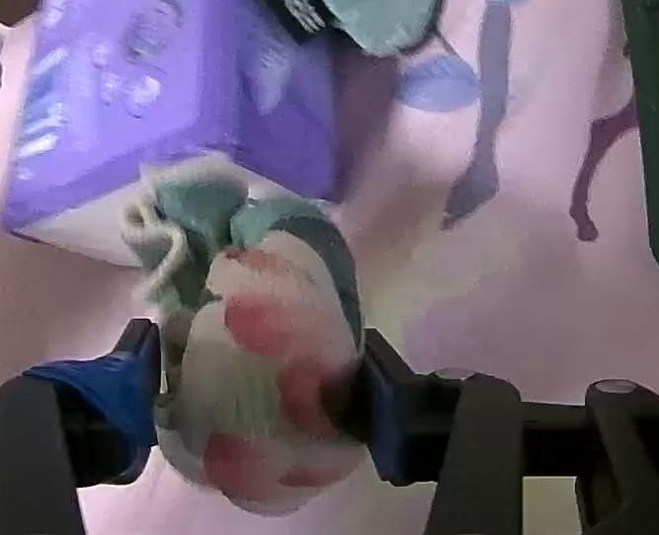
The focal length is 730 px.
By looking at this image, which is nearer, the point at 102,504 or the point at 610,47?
the point at 610,47

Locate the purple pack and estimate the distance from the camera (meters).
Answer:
[163, 32], 0.191 meters

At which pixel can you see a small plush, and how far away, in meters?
(272, 357), 0.114 meters

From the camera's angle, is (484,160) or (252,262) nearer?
(252,262)

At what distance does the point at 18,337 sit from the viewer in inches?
11.55

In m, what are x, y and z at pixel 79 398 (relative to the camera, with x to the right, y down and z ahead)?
(-0.034, 0.019, 0.096)

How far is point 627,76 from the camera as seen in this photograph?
18.0 centimetres

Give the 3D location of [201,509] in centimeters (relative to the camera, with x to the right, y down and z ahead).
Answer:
(-3.8, 7.6, 21.9)

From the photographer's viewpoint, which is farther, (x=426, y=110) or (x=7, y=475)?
(x=426, y=110)

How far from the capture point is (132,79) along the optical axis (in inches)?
7.60

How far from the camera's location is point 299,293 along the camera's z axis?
0.386ft

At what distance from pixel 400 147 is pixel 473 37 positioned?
4.0 cm

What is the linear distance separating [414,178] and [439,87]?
0.029 metres

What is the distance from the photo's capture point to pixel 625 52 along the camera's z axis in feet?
0.594

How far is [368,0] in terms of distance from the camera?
0.668 feet

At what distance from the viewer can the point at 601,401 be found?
0.088m

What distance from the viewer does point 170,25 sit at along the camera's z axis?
0.190 metres

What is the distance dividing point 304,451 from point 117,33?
142mm
